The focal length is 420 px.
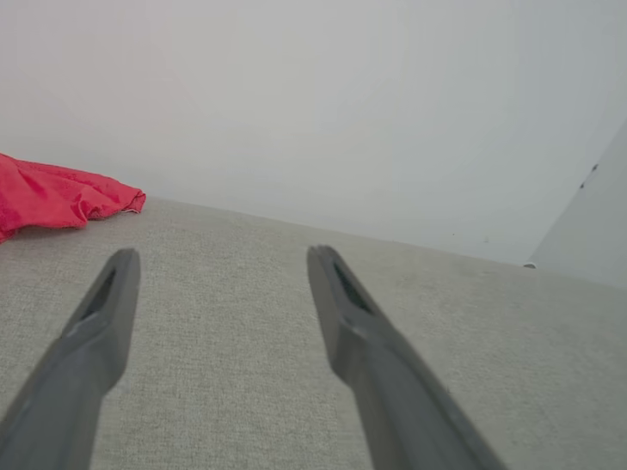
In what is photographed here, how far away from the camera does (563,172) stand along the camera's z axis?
0.782 m

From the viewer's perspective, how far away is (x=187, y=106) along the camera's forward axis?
21.23 inches

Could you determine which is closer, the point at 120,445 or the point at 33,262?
the point at 120,445

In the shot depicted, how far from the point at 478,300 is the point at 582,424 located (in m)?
0.129

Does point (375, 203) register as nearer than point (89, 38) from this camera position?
No

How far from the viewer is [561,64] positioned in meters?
0.667

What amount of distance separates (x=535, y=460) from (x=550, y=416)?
0.050 meters

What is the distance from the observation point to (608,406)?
382mm

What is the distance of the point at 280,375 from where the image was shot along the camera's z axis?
0.284 meters

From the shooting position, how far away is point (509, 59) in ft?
2.091

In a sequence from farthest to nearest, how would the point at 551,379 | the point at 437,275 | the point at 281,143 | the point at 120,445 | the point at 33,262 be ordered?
the point at 281,143 > the point at 437,275 > the point at 551,379 > the point at 33,262 > the point at 120,445

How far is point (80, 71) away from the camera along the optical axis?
0.474 meters

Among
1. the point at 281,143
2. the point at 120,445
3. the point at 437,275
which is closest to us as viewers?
the point at 120,445

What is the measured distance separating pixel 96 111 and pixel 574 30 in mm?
674

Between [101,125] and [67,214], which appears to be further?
[101,125]

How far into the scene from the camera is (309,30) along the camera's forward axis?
0.531 metres

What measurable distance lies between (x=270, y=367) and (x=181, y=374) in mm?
59

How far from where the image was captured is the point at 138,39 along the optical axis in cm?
47.4

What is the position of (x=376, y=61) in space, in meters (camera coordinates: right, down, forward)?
(0.084, -0.234, 0.582)

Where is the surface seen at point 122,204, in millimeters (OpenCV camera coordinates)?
(-181, -28, 378)

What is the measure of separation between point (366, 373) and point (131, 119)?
1.783ft

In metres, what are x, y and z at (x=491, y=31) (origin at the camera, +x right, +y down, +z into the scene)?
(0.239, -0.277, 0.605)

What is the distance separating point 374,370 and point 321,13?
540mm
